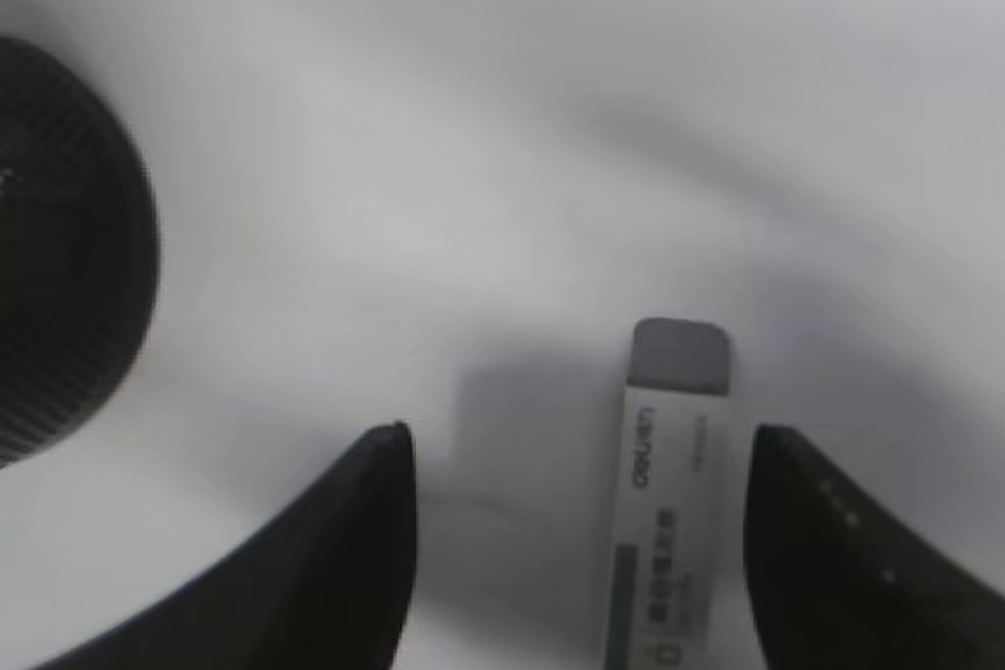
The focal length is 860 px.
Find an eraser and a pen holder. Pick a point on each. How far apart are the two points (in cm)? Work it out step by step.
Eraser: pixel (673, 516), depth ≈ 13.0 cm
Pen holder: pixel (60, 245), depth ≈ 12.4 cm
Gap across the image ≈ 9.8 cm
Depth gap = 13.0 - 12.4 = 0.6 cm
Straight-line distance = √(gap across the image² + depth gap²) = √(9.8² + 0.6²) = 9.8 cm
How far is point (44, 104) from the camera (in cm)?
13.0
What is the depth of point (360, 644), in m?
0.10
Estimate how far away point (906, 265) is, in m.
0.14
